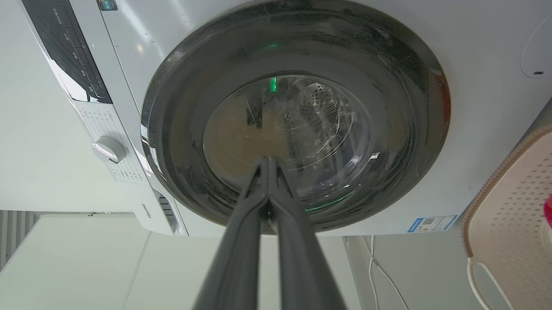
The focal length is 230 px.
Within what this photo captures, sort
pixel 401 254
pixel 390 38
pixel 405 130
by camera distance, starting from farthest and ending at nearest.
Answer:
pixel 401 254
pixel 405 130
pixel 390 38

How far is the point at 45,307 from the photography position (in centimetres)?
111.1

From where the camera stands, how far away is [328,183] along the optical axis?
20.07 inches

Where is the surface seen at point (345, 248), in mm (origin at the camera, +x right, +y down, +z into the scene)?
(451, 612, 1524)

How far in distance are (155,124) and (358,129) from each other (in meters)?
0.33

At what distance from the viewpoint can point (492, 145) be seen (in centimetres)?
45.3

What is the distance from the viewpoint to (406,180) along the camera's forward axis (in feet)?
1.43

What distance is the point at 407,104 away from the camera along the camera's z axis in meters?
0.34

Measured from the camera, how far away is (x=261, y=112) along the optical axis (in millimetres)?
418

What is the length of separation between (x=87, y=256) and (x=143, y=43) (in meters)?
1.59

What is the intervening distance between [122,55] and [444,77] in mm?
465

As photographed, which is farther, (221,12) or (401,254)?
(401,254)

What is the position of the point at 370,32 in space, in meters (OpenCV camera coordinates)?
(0.109, -0.143, 0.267)

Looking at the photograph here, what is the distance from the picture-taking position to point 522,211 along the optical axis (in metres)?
0.41

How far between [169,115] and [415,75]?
347 millimetres

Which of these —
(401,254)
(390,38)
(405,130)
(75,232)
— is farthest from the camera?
(75,232)

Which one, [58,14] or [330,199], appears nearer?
[58,14]

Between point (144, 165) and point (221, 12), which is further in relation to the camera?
point (144, 165)

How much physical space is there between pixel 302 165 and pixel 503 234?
15.86 inches

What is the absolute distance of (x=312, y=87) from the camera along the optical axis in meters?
0.37

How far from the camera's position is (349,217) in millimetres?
512

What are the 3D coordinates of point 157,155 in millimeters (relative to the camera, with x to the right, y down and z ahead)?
(-203, 1, 384)

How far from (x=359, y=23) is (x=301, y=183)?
341 millimetres
